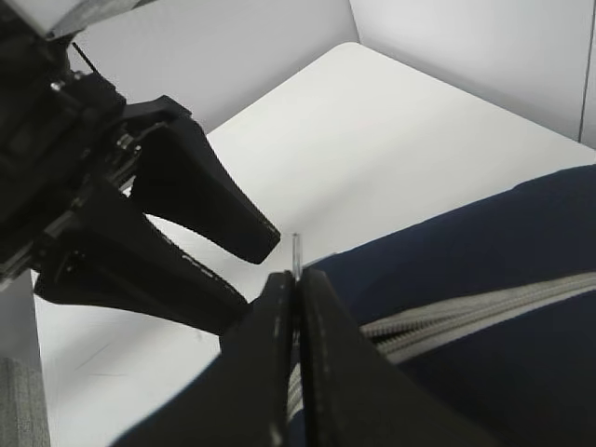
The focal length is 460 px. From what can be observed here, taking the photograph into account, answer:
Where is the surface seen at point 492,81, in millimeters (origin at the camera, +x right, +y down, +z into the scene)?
(250, -163, 600)

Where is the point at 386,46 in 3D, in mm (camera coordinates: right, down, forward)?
(143, -267, 766)

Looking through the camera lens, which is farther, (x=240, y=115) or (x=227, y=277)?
(x=240, y=115)

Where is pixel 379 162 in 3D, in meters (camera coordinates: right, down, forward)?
(0.100, -0.055, 0.577)

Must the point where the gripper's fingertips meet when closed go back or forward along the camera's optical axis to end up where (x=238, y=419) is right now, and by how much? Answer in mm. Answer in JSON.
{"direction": "back", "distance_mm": 61}

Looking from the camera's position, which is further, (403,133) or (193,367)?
(403,133)

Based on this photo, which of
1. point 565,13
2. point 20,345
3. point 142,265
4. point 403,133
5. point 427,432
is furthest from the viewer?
point 20,345

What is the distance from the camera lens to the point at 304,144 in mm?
659

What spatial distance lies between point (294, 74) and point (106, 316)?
0.50 m

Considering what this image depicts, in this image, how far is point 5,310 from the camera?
706 mm

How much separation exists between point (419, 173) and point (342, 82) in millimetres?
256

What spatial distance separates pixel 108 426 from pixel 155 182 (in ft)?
1.17

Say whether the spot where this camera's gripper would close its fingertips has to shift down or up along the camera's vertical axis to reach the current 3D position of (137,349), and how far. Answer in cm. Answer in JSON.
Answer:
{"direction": "down", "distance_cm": 13.5}

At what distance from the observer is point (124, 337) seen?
532mm

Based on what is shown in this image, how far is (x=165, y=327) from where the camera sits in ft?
1.71

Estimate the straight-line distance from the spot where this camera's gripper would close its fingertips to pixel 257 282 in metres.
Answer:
0.40

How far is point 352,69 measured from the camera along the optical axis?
74.0cm

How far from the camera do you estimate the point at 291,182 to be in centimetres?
61.3

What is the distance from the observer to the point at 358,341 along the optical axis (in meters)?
0.08

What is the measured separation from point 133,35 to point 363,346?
67.8 cm

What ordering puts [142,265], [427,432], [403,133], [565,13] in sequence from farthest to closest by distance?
[403,133]
[565,13]
[142,265]
[427,432]

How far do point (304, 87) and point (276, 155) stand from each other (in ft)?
0.53

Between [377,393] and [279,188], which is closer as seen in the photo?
[377,393]

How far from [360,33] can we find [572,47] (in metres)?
0.41

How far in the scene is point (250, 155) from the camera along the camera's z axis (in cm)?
68.9

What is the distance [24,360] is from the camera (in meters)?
0.77

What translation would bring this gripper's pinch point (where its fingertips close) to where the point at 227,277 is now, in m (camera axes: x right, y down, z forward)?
(-0.084, 0.058, 0.416)
